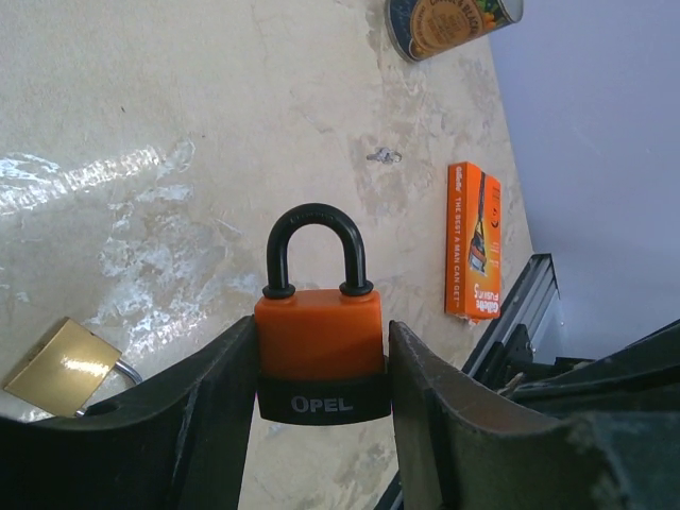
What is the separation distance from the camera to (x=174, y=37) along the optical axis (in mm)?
243

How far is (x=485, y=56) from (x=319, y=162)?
1.317 ft

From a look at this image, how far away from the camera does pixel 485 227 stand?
507 mm

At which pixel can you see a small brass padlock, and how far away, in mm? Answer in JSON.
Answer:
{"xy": [65, 366], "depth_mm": 185}

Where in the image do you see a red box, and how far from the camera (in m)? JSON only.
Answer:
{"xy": [474, 240], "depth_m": 0.482}

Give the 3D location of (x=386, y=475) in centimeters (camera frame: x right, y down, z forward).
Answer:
(3.6, 19.9, 37.7)

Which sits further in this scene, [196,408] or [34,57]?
[34,57]

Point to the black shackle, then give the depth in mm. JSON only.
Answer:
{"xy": [316, 247], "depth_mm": 323}

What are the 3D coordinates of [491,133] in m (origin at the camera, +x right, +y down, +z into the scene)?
(0.209, -0.180, 0.595)

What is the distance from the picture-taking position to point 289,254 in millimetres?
303

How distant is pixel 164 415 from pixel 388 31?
16.89 inches

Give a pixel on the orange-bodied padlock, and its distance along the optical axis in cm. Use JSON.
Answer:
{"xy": [319, 334], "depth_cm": 13.1}

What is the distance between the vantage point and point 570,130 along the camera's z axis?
63.7 centimetres

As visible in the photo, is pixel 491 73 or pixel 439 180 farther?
pixel 491 73

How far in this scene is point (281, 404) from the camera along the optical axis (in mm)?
134

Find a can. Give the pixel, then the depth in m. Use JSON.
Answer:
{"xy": [452, 20], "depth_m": 0.373}

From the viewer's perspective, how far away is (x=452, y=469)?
6.0cm

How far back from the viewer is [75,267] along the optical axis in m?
0.200

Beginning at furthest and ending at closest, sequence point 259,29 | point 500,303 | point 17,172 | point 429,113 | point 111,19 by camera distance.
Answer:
point 500,303 > point 429,113 > point 259,29 > point 111,19 > point 17,172

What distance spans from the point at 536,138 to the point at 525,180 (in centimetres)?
7.2

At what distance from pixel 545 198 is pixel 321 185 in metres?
0.520

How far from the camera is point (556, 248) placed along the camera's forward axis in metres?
0.736
